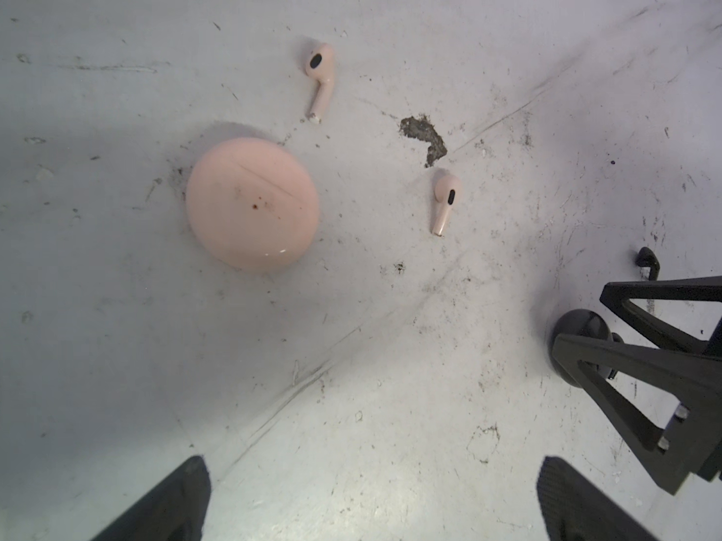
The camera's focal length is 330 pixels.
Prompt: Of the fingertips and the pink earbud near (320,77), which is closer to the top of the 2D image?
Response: the pink earbud near (320,77)

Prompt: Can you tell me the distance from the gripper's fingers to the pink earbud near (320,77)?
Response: 15.8 centimetres

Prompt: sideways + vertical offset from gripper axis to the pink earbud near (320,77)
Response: 2.7 centimetres to the left, 10.1 centimetres up

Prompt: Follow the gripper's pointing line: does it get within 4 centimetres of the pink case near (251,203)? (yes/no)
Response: no

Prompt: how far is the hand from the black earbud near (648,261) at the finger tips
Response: 29.8 centimetres

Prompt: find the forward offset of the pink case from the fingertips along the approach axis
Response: 6.1 centimetres

